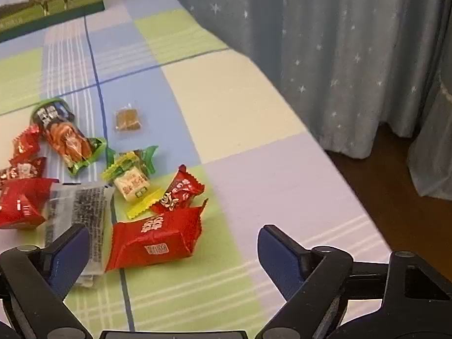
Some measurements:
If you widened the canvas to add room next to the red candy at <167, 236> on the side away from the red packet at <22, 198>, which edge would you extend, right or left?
Right.
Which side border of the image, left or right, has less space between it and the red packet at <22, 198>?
Left.
